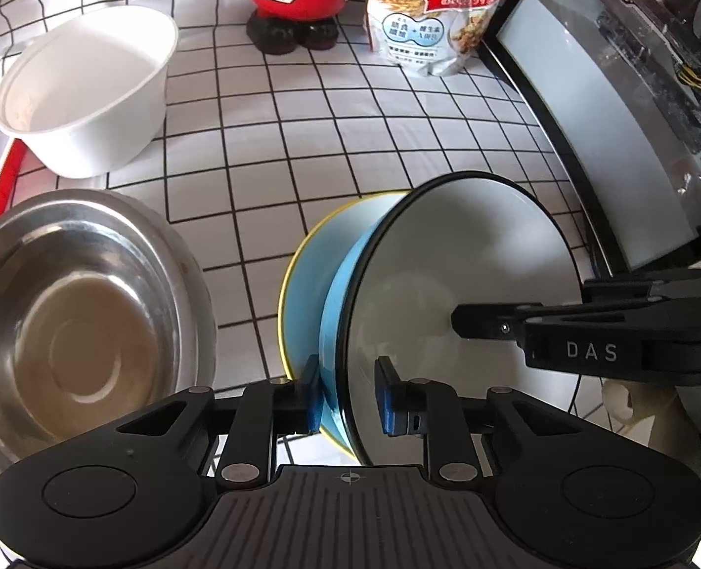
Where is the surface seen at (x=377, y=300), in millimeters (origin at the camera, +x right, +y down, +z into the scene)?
(12, 7, 159)

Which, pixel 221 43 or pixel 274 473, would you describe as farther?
pixel 221 43

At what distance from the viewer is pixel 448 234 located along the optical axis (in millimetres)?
159

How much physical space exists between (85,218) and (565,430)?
23.0 cm

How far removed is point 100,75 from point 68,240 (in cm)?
16.7

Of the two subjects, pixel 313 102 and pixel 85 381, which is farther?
pixel 313 102

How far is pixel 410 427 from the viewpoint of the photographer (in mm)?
104

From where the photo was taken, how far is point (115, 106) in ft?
0.54

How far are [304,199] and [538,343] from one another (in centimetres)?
19.6

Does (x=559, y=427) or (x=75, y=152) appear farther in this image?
(x=75, y=152)

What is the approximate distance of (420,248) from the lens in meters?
0.16

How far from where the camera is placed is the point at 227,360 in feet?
0.71

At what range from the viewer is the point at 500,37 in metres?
0.37

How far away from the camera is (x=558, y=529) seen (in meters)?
0.04

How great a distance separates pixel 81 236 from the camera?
0.17 m

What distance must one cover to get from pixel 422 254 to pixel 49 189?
28.2cm

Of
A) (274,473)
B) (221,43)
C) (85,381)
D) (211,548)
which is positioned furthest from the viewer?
(221,43)

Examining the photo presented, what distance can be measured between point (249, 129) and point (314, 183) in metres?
0.07

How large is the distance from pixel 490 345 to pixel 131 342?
0.675 ft

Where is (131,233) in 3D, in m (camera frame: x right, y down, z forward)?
(-0.113, -0.026, 0.167)

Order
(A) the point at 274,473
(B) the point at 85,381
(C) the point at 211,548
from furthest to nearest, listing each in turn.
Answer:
(B) the point at 85,381
(A) the point at 274,473
(C) the point at 211,548

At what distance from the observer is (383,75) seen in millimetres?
335

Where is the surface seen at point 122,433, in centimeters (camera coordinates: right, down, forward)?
(-5.0, 3.3, 6.6)
